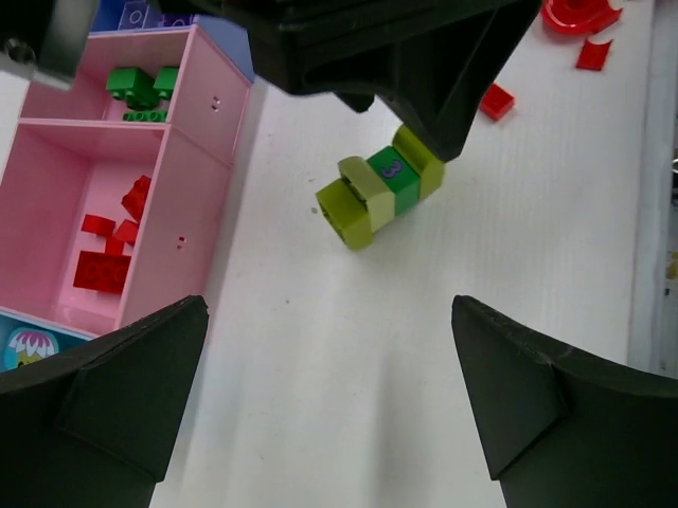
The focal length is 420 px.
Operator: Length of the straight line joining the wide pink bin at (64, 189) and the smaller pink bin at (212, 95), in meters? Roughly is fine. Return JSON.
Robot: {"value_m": 0.18}
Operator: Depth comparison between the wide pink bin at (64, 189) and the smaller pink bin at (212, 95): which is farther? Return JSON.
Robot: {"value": "wide pink bin"}
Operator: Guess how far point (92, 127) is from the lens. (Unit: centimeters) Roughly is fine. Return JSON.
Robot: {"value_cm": 31}
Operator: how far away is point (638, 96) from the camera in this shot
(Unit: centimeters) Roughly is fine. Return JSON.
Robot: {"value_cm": 25}
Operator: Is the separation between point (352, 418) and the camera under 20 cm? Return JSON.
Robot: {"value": false}
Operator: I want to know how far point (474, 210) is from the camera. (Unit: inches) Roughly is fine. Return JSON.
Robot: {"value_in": 11}
